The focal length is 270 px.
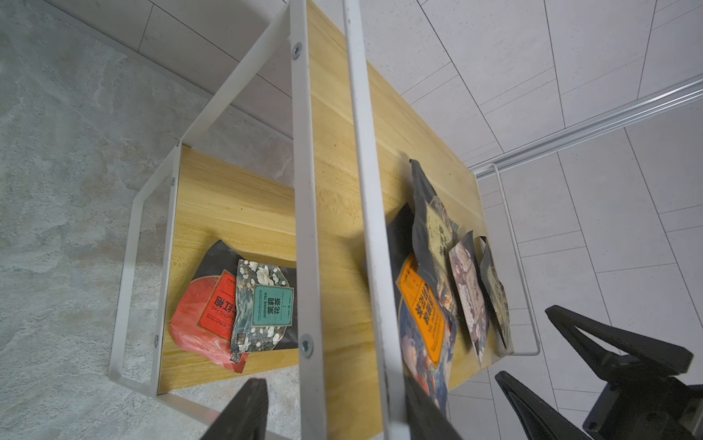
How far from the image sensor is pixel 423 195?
167 millimetres

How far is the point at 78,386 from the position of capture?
0.243 meters

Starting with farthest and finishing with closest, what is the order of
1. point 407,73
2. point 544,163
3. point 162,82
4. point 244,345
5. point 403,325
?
point 544,163, point 407,73, point 162,82, point 244,345, point 403,325

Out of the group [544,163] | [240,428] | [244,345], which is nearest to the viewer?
[240,428]

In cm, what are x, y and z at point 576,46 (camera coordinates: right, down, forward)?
(36.6, -26.5, 48.1)

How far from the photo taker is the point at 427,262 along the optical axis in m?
0.151

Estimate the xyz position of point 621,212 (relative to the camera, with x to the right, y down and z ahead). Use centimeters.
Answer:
(59.1, -1.4, 63.1)

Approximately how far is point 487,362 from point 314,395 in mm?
178

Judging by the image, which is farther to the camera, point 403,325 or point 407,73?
point 407,73

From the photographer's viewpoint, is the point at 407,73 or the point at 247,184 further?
the point at 407,73

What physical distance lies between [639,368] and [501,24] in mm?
447

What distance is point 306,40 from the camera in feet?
0.405

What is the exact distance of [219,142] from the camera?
44.5cm

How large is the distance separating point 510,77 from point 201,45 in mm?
537

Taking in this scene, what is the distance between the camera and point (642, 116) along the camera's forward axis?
0.623 metres

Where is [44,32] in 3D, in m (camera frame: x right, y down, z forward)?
(-0.370, -0.212, 0.303)

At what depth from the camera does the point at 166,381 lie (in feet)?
0.589

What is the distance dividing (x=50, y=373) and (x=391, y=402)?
0.359 m

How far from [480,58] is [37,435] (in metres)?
0.734

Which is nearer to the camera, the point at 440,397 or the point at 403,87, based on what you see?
the point at 440,397

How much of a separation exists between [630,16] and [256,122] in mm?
616

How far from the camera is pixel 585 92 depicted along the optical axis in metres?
0.571

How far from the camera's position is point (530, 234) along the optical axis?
2.388 ft
